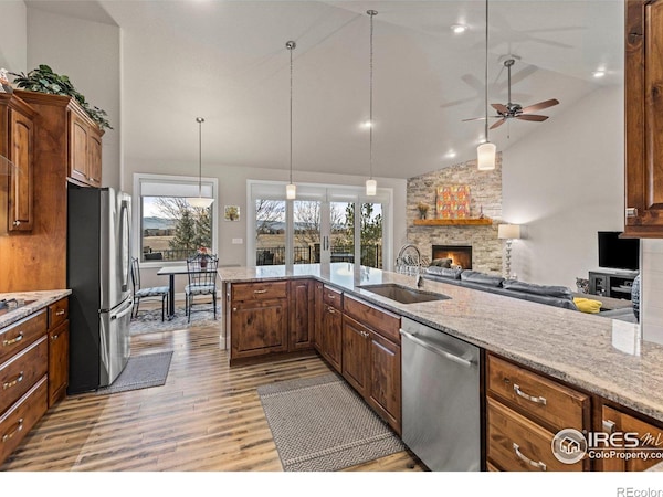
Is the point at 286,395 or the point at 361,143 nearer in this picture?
the point at 286,395

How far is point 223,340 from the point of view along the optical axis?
3.65 metres

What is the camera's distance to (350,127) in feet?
18.1

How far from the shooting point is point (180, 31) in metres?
3.32

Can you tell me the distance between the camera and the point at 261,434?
215 cm

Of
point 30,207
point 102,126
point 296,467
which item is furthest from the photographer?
point 102,126

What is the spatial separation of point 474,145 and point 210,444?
22.7 ft

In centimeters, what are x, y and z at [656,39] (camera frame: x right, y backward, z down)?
(103, -103, -66)

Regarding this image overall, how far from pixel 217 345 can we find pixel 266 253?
11.2 ft

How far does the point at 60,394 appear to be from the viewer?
2523 millimetres

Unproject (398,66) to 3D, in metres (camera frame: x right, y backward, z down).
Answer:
(0.85, -4.15, -2.31)

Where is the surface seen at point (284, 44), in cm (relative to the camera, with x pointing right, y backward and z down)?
(-51, -357, -222)

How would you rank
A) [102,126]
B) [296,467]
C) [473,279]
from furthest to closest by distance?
[473,279]
[102,126]
[296,467]

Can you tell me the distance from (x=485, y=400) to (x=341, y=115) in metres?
4.64

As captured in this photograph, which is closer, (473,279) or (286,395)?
(286,395)

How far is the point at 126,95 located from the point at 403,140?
4.48 m

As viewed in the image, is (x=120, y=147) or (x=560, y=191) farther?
(x=560, y=191)

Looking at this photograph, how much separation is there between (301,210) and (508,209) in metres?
4.52

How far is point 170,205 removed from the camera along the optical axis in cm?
633

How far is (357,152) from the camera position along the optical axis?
653 cm

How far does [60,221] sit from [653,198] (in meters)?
3.45

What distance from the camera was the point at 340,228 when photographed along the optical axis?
7850 millimetres

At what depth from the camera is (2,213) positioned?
2.17m
